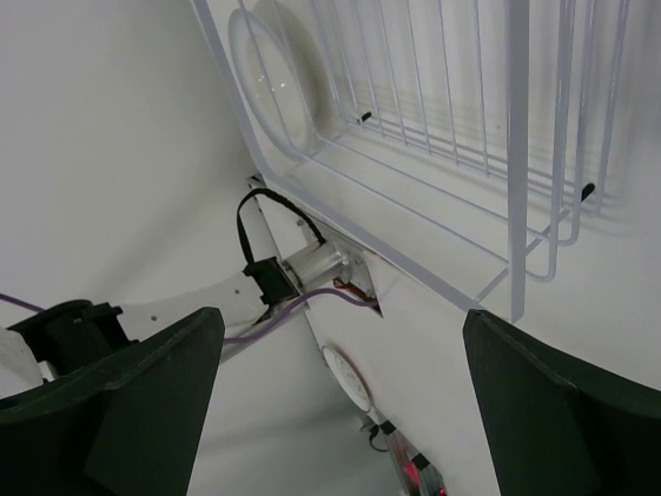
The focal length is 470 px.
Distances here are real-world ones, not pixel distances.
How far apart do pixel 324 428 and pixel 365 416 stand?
160mm

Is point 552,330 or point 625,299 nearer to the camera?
point 625,299

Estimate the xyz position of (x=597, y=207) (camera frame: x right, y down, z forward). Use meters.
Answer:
(0.169, -0.025, 0.285)

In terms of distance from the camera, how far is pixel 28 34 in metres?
0.734

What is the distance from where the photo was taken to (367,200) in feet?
1.828

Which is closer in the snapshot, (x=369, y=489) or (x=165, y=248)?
(x=165, y=248)

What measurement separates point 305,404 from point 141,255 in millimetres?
701

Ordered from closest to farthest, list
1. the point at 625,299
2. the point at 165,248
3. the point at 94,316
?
the point at 625,299, the point at 94,316, the point at 165,248

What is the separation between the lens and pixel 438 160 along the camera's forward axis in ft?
1.314

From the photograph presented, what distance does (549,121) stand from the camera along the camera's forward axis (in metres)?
0.285

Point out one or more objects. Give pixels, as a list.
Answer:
- loose glass plate [271,74]

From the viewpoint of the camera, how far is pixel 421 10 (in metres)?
0.329

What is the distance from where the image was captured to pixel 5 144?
2.536 ft

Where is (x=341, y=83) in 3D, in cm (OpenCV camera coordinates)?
(1.1, -16.8, 47.1)

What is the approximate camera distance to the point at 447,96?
352 mm

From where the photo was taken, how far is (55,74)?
769 millimetres

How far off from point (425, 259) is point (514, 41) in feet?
1.204

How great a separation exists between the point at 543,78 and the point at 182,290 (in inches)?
35.62
